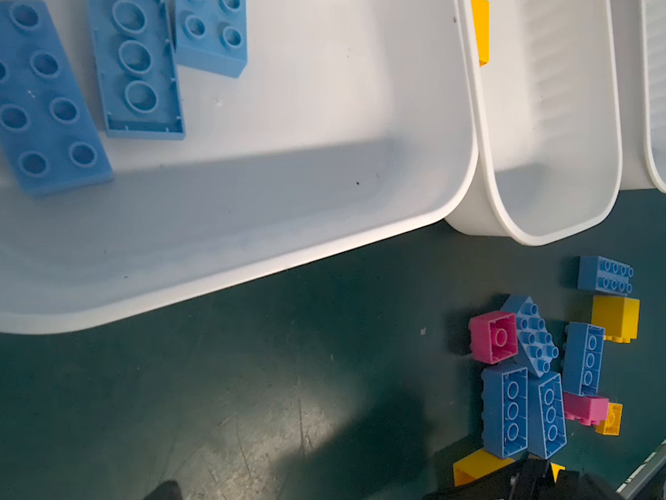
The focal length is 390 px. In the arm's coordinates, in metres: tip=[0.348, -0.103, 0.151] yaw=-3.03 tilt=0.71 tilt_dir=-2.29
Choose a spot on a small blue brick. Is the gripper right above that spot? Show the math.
Small blue brick: pixel (209, 8)
Going straight down, the gripper lands at: (235, 366)
Offset right in the image ~ -0.017 m
Offset up in the image ~ 0.163 m
Image right, in the arm's axes = (cos(yaw), sin(yaw)) = (cos(-3.03), sin(-3.03)) = (-0.994, -0.111)
Image up, in the arm's axes = (-sin(yaw), cos(yaw)) = (0.111, -0.994)
Move = offset right * image right + offset up * image up = -0.017 * (-0.994, -0.111) + 0.163 * (0.111, -0.994) = (0.035, -0.160) m
Target = tip + move = (0.348, -0.103) + (0.035, -0.160) = (0.383, -0.263) m
Distance to move = sqrt(0.035**2 + (-0.160)**2) = 0.164 m
Lined up (within 0.02 m)? 0.164 >= 0.02, so no
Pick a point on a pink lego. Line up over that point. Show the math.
Pink lego: pixel (494, 332)
Going straight down, the gripper lands at: (235, 366)
Offset right in the image ~ 0.189 m
Offset up in the image ~ 0.003 m
Image right, in the arm's axes = (cos(yaw), sin(yaw)) = (cos(-3.03), sin(-3.03)) = (-0.994, -0.111)
Image up, in the arm's axes = (-sin(yaw), cos(yaw)) = (0.111, -0.994)
Move = offset right * image right + offset up * image up = 0.189 * (-0.994, -0.111) + 0.003 * (0.111, -0.994) = (-0.188, -0.024) m
Target = tip + move = (0.348, -0.103) + (-0.188, -0.024) = (0.160, -0.127) m
Distance to move = sqrt((-0.188)**2 + (-0.024)**2) = 0.190 m
Already lined up (within 0.02 m)? 0.190 >= 0.02, so no
